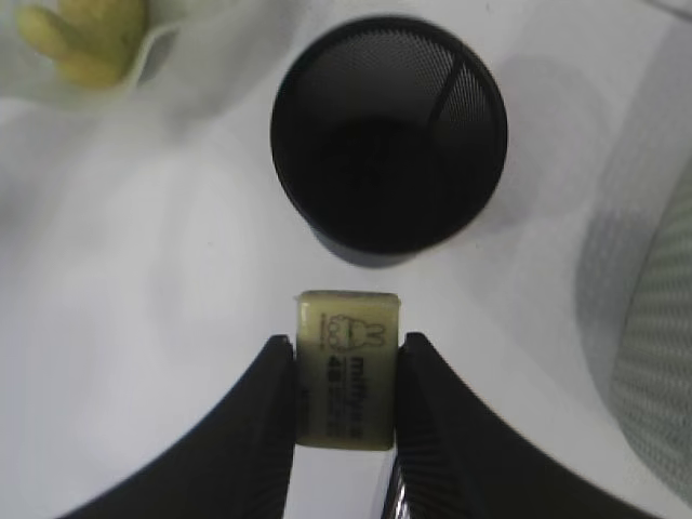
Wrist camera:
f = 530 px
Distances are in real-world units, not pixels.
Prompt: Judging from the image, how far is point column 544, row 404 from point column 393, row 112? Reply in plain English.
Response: Point column 544, row 404 and point column 393, row 112 are 16.7 centimeters apart.

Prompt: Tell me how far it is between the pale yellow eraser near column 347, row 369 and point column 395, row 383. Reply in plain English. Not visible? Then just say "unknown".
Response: Measured point to point, the pale yellow eraser near column 347, row 369 and point column 395, row 383 are 1.0 centimeters apart.

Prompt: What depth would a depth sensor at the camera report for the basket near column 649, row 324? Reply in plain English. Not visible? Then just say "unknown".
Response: The distance between the lens and the basket near column 649, row 324 is 23.6 centimeters.

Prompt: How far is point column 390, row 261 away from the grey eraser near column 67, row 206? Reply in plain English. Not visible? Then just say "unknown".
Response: unknown

